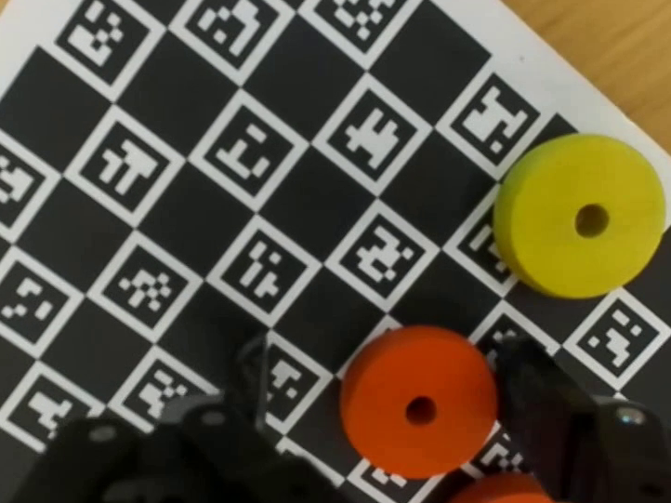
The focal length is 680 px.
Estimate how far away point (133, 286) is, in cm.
16.0
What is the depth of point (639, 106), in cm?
16.2
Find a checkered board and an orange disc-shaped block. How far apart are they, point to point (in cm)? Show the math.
Checkered board: pixel (193, 213), depth ≈ 15.7 cm
Orange disc-shaped block: pixel (393, 392), depth ≈ 15.8 cm
Offset across the image ≈ 6.2 cm
Depth offset = 15.8 - 15.7 = 0.1 cm
Total distance = √(offset across the image² + depth offset²) = √(6.2² + 0.1²) = 6.2 cm
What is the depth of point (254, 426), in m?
0.120
